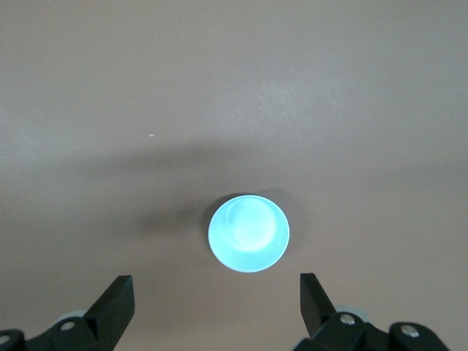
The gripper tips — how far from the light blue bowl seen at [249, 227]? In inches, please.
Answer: 11.8 inches
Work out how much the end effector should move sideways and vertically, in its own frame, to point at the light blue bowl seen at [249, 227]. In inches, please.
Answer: right: 1.4 inches and down: 2.2 inches
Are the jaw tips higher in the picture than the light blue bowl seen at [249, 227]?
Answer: no
